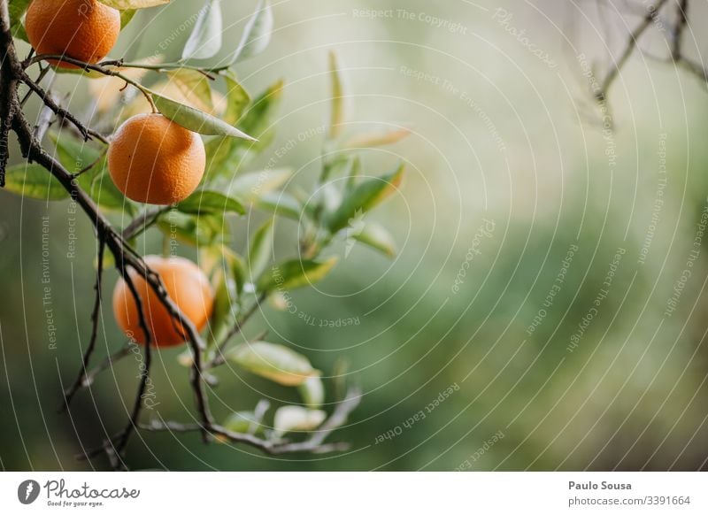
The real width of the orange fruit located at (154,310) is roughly 7 centimetres.
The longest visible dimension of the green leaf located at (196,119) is 7 centimetres.
